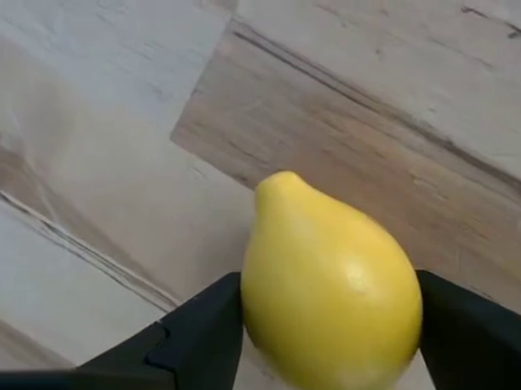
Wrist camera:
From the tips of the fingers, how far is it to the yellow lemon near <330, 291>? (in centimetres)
2.2
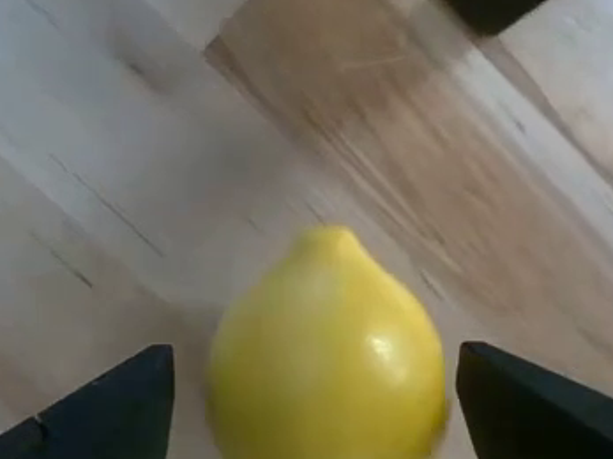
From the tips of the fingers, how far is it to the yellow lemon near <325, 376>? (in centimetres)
1.6
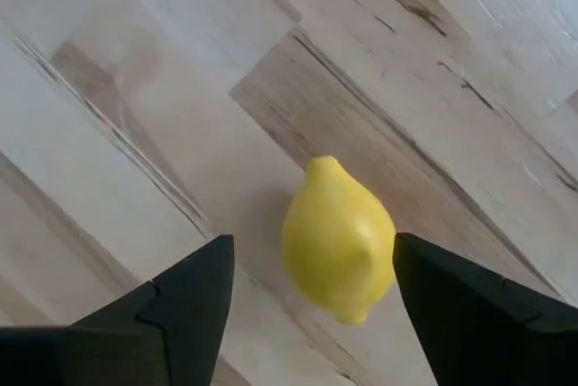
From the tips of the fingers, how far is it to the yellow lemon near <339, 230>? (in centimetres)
1.9
